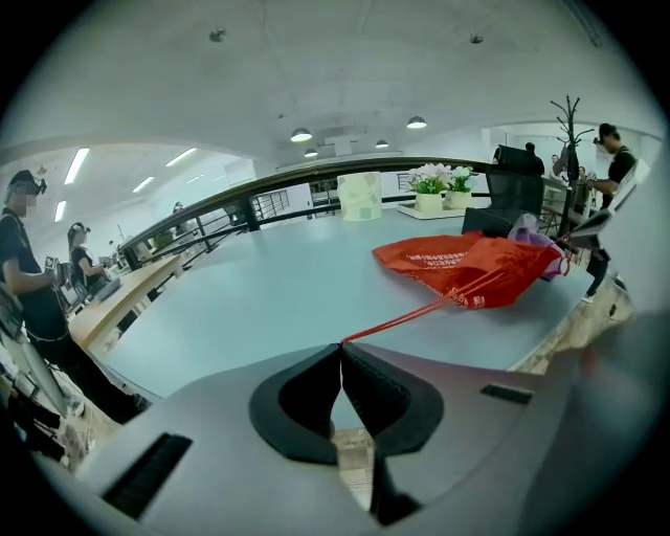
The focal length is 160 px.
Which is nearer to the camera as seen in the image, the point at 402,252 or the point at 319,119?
the point at 402,252

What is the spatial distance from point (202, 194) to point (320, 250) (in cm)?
561.4

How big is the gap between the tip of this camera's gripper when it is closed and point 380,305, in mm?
118

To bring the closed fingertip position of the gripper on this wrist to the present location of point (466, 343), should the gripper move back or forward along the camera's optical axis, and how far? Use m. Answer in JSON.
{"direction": "forward", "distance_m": 0.026}

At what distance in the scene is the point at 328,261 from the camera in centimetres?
35.5

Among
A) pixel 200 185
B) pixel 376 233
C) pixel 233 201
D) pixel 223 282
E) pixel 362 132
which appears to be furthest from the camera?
pixel 362 132

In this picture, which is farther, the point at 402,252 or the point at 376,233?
the point at 376,233

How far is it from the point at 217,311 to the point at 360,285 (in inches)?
10.56

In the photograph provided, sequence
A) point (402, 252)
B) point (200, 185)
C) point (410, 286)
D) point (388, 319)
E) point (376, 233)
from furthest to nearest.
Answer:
point (200, 185) → point (376, 233) → point (402, 252) → point (410, 286) → point (388, 319)

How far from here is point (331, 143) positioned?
15.826 ft

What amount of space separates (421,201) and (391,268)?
458mm

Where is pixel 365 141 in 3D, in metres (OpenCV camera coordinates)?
(1.064, -4.458, 4.815)

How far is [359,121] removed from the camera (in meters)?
4.09

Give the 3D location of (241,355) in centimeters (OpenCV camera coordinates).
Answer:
(-12.1, 11.5, 16.7)

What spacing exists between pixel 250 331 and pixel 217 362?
63 mm

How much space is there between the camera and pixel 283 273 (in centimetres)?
33.6

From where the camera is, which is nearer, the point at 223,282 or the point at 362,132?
the point at 223,282

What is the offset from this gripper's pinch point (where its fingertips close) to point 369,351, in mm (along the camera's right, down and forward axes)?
(12, 1, -19)

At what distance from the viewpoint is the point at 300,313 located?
0.23 meters

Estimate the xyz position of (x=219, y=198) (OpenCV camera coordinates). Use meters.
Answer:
(-0.673, -0.384, 0.749)

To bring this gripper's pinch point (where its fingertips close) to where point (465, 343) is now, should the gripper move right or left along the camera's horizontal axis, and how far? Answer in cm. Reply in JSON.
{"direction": "right", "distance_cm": 13.6}

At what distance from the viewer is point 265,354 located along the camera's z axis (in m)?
0.17

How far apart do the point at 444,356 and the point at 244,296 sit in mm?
327

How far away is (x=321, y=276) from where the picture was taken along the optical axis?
30.3 centimetres

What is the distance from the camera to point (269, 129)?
3.44 m

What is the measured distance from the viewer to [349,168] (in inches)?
29.24

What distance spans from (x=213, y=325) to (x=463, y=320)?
0.37 m
